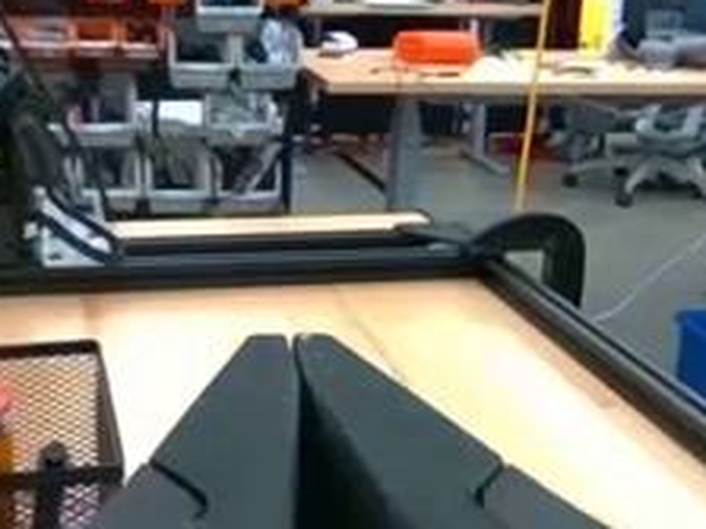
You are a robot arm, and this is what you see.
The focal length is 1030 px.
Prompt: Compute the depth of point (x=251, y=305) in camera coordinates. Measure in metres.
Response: 0.716

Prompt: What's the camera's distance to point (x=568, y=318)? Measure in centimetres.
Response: 69.7

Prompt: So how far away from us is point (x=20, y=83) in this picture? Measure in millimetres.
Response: 687

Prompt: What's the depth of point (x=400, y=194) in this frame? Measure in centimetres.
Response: 281.5

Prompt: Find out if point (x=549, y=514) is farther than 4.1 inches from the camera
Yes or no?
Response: no

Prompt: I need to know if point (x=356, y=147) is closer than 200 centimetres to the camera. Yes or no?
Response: no

